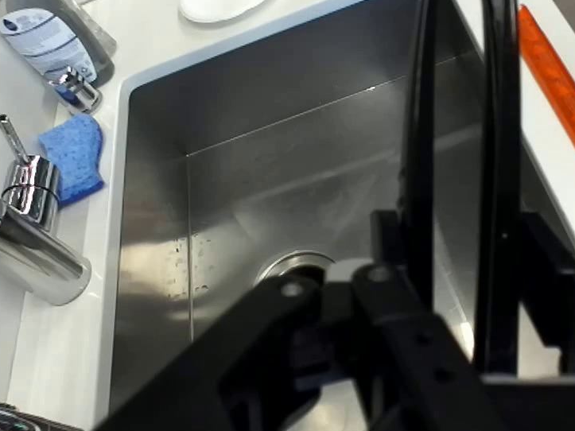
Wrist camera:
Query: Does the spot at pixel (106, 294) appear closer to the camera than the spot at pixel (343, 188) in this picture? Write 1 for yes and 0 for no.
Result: 1
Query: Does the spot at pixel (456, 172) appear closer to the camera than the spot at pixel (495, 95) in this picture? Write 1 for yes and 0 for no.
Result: 0
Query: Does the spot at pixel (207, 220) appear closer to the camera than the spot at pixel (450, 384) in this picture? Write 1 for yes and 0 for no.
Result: 0
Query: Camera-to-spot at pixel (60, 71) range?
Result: 72.3 cm
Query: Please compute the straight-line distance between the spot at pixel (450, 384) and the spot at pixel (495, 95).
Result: 9.2 cm
